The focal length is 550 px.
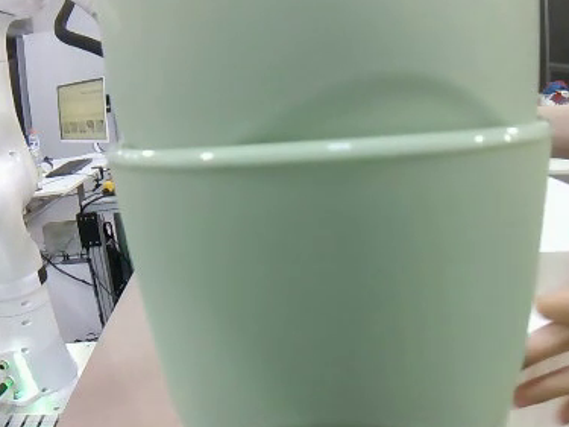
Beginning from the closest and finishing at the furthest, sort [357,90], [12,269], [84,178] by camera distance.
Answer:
1. [357,90]
2. [12,269]
3. [84,178]

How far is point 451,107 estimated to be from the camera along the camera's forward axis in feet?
0.207

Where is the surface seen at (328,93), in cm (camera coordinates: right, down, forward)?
(0.5, -1.4, 6.2)

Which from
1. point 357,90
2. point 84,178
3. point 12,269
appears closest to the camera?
point 357,90

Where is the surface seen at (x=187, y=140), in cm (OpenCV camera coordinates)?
(-1.2, -0.9, 6.8)

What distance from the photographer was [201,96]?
66mm

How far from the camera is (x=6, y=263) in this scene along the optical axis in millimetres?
763

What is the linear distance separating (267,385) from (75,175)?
9.006 ft

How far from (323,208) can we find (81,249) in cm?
268.2

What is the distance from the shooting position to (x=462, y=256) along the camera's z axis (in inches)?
2.65

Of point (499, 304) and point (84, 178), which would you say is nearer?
point (499, 304)

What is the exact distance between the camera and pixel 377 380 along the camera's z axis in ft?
0.236

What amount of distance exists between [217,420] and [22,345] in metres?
0.855

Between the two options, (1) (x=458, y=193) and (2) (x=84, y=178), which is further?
(2) (x=84, y=178)

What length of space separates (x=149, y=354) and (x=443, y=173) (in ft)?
2.211

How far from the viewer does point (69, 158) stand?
10.978 feet

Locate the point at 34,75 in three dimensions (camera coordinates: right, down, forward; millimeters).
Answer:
(-1732, -995, 3457)

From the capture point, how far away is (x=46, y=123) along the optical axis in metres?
3.481

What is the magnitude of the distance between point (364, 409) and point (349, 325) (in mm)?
15

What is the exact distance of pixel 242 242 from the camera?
67 millimetres

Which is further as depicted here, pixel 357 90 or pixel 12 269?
pixel 12 269

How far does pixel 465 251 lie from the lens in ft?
0.220
